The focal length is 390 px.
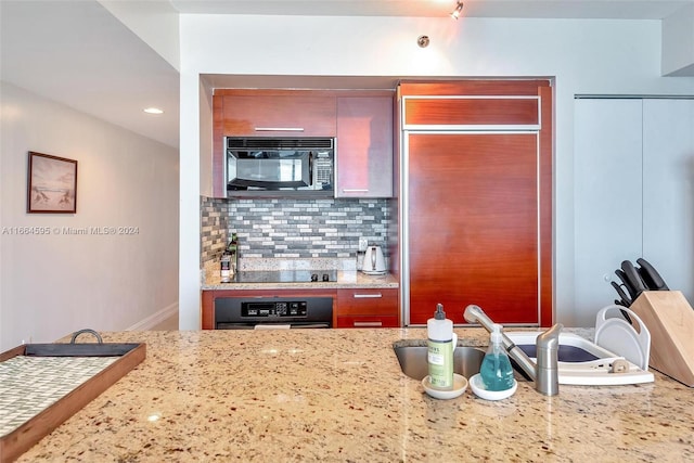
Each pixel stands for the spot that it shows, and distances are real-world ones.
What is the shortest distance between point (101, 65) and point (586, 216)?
10.2 feet

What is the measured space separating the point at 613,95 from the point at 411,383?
249cm

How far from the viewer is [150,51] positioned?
2.12 m

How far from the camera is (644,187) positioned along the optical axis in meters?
2.52

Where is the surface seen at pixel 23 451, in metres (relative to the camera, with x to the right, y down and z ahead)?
(-0.59, 0.40, 0.72)

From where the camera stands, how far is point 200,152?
8.14ft

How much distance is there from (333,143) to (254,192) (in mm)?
643

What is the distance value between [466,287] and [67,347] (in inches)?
81.1

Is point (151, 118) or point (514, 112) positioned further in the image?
point (151, 118)

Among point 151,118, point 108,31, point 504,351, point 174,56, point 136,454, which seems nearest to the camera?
point 136,454

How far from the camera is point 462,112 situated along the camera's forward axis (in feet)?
8.11

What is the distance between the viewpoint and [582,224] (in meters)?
2.52

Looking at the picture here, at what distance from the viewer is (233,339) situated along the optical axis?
1390mm

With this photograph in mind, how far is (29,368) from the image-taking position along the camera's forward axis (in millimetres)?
1033

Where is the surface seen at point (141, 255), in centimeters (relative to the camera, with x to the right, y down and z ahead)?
(-231, 27, 443)

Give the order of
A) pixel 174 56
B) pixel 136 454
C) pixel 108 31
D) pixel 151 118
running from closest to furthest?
pixel 136 454 < pixel 108 31 < pixel 174 56 < pixel 151 118

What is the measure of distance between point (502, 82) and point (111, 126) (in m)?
3.57

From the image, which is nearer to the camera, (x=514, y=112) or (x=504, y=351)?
(x=504, y=351)

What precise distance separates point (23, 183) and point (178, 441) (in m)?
3.02

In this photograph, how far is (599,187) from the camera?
8.27ft

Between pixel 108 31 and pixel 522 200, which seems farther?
pixel 522 200

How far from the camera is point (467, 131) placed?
247 cm

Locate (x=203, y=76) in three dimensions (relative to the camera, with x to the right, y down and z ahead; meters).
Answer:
(-0.91, -0.98, 2.49)
